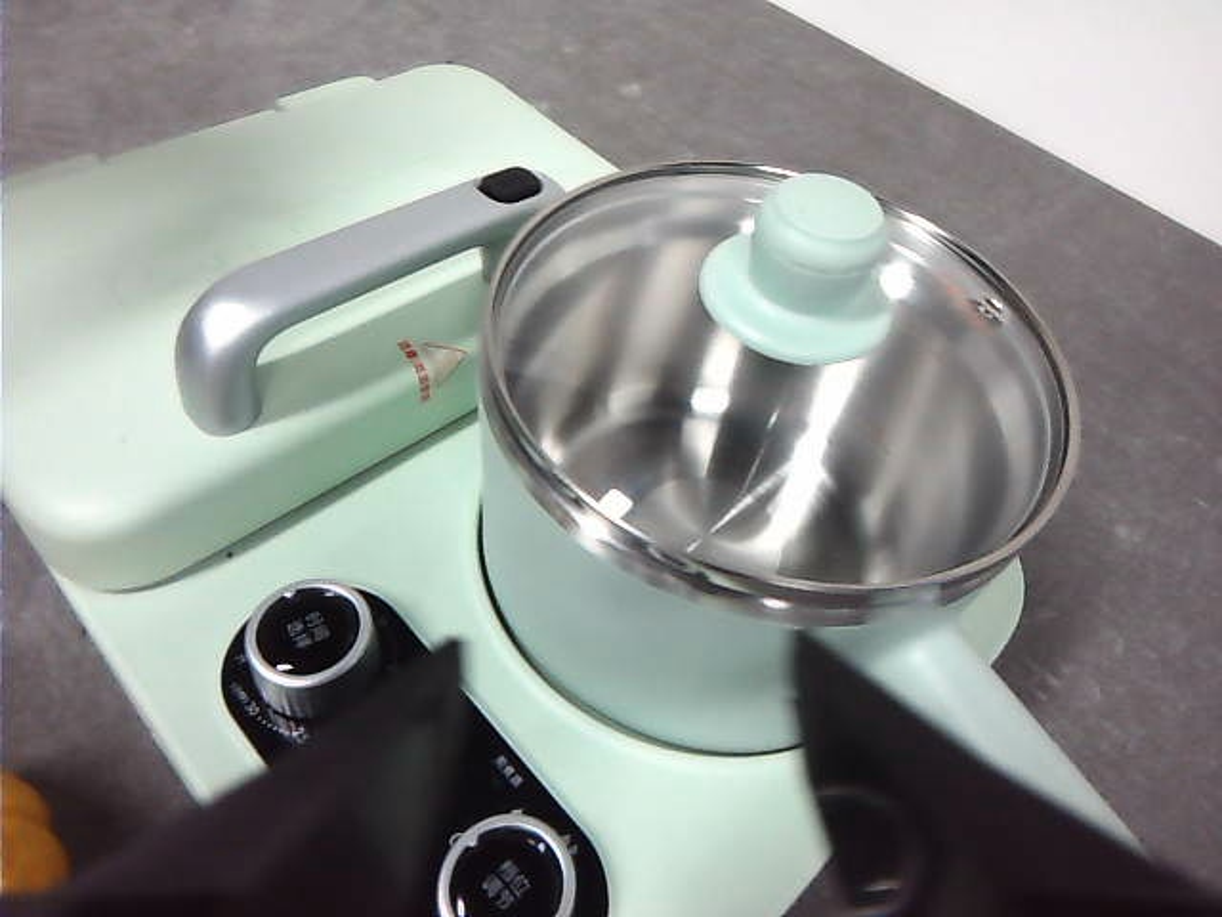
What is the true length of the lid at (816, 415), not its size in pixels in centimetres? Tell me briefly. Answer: About 15.1cm, I think.
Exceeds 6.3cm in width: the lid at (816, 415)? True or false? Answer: true
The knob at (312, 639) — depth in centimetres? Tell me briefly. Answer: Roughly 23.4cm from the viewpoint.
